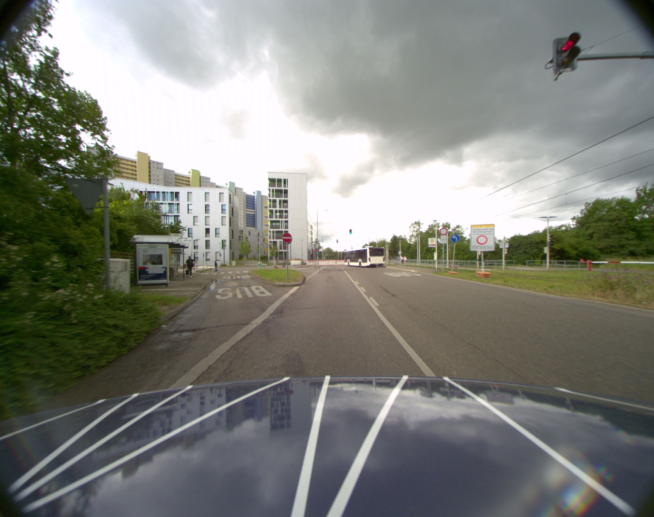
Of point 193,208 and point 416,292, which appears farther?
point 193,208

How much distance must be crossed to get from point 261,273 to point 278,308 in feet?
53.7

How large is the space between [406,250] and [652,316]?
70476mm

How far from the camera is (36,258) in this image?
157 inches

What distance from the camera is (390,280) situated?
1505 centimetres

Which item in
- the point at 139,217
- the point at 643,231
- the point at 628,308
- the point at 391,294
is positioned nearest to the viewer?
the point at 628,308

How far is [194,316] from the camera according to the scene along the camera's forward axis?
7145 millimetres

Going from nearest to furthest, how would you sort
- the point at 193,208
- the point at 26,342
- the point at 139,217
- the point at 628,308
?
the point at 26,342 < the point at 628,308 < the point at 139,217 < the point at 193,208

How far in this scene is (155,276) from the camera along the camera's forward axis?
37.9 ft

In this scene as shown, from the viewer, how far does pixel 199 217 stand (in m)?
53.9

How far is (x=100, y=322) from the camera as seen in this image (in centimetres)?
393

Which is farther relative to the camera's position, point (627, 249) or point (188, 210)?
point (188, 210)

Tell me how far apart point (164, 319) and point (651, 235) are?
65.5 metres

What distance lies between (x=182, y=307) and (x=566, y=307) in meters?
11.9

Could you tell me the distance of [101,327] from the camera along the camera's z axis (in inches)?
152

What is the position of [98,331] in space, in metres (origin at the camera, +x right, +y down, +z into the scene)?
(-3.80, 1.17, 3.80)

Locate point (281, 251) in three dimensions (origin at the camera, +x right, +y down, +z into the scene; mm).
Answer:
(-13070, -2738, 64192)

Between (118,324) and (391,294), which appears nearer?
(118,324)

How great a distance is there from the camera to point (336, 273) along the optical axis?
2300cm

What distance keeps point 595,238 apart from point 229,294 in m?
58.9

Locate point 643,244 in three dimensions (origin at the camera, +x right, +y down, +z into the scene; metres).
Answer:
(51.43, -2.67, 37.52)

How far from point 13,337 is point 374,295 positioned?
8.85 metres

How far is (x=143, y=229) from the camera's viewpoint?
1517 centimetres
